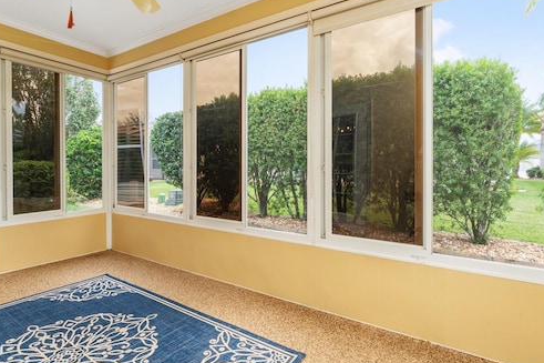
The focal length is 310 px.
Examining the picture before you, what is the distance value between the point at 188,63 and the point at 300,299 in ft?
9.22

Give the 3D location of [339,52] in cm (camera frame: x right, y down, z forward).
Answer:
(56, -108, 251)

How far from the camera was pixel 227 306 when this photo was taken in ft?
8.91

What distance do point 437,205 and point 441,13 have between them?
1352 millimetres

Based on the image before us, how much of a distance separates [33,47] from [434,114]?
14.4 feet

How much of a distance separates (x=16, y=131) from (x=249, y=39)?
9.56 feet

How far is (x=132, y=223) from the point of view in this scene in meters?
4.22

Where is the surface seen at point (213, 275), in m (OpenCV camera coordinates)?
(-0.64, 1.01, 3.36)

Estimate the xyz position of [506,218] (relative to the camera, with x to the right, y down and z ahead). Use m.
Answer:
(1.54, 0.24, 2.02)

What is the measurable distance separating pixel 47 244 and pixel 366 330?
12.5ft

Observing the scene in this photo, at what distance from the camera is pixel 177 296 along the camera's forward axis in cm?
291

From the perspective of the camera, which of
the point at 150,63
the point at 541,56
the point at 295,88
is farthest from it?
the point at 150,63

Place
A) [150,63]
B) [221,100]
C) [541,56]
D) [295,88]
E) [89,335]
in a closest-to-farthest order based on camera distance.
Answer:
1. [541,56]
2. [89,335]
3. [295,88]
4. [221,100]
5. [150,63]

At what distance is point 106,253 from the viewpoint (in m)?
4.30

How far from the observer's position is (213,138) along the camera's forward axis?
3378mm

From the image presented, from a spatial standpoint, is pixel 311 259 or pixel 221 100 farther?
pixel 221 100

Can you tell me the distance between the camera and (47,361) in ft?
6.40

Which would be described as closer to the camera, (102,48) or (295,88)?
(295,88)

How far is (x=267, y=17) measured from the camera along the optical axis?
111 inches

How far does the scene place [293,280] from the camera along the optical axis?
9.18 ft

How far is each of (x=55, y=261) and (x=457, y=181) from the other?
4.51 m

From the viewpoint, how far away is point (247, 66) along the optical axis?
10.1 feet

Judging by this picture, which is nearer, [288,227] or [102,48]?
[288,227]
